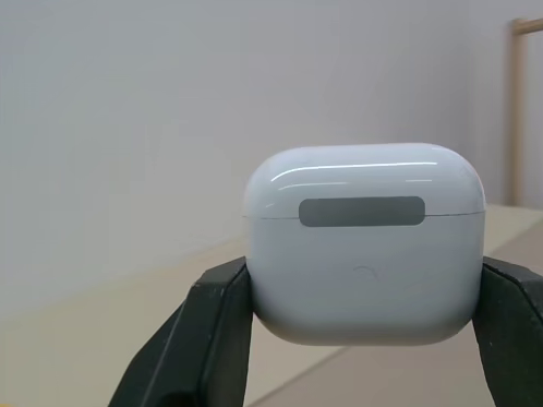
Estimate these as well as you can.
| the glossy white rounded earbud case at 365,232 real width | 1.9 in |
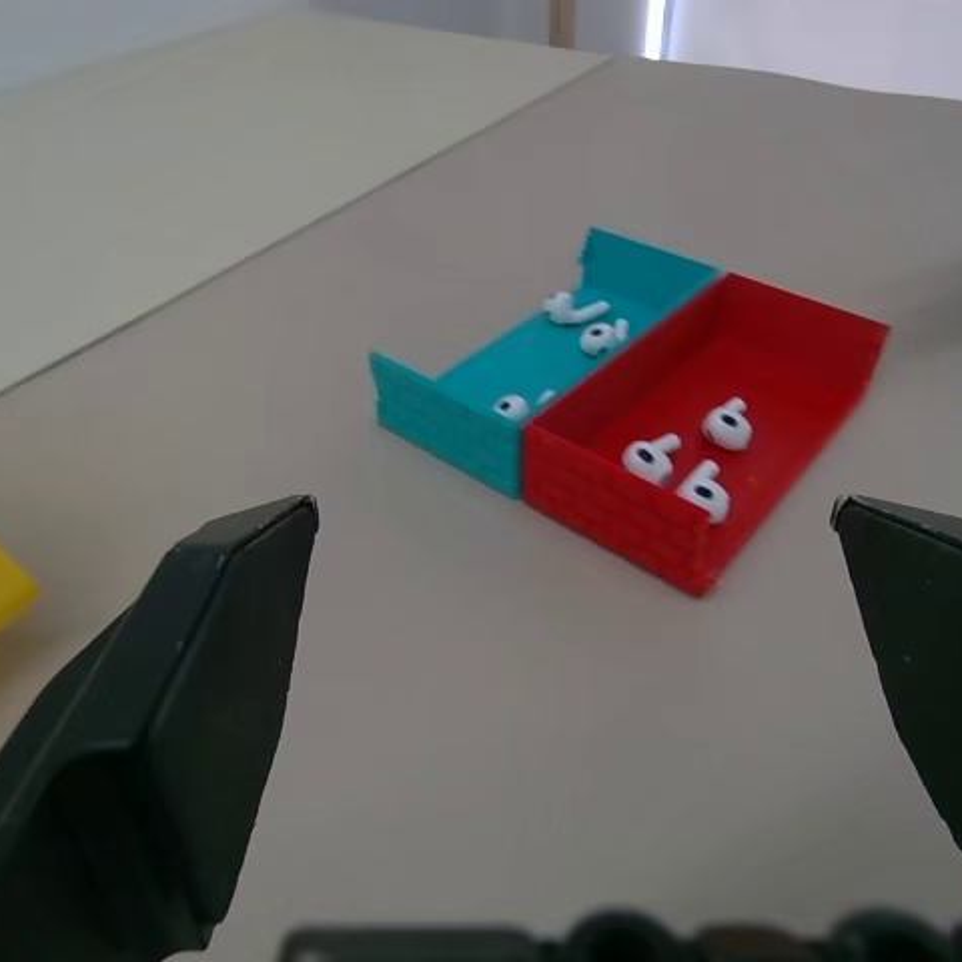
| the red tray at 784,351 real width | 3.1 in |
